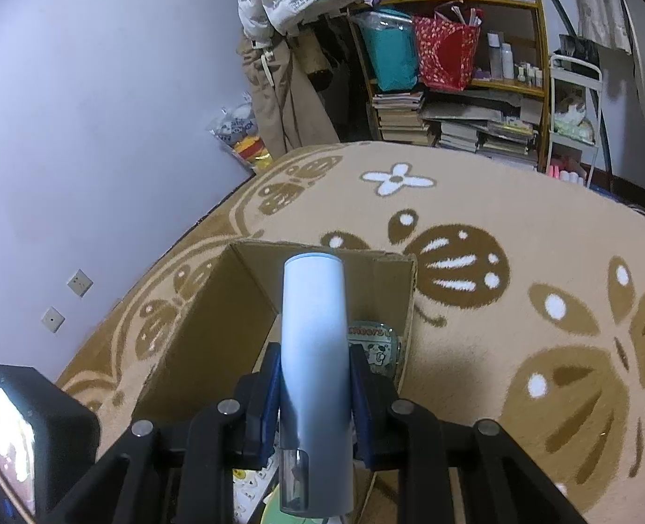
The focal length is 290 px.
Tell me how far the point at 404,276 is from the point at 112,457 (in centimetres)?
17.6

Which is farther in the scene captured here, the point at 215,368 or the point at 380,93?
the point at 380,93

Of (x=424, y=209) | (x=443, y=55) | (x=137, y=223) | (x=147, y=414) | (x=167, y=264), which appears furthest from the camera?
(x=137, y=223)

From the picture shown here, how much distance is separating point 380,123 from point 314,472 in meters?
1.177

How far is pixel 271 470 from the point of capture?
0.133 meters

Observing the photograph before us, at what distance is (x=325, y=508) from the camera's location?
0.237 feet

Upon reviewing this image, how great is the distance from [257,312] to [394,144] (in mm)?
423

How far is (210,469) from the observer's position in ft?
0.161

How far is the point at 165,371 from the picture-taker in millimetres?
160

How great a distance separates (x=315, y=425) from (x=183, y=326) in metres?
0.128

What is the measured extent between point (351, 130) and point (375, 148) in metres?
0.767

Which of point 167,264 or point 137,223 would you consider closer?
point 167,264

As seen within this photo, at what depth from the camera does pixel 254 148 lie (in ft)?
3.758

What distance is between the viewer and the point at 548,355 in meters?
0.188

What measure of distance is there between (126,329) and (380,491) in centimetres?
40.4

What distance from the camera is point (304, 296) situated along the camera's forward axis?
10.8cm

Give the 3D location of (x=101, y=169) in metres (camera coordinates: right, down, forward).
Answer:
(-0.824, -0.365, 0.811)

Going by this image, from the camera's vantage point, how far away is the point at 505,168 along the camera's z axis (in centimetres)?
37.3

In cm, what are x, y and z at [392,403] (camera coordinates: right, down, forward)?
(2.1, 4.1, 7.6)

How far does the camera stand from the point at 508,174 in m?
0.362

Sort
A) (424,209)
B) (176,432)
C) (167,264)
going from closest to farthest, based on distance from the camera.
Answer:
(176,432) → (424,209) → (167,264)

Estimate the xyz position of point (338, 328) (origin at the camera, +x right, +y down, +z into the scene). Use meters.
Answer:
(0.006, 0.025, 0.106)

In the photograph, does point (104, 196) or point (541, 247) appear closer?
point (541, 247)
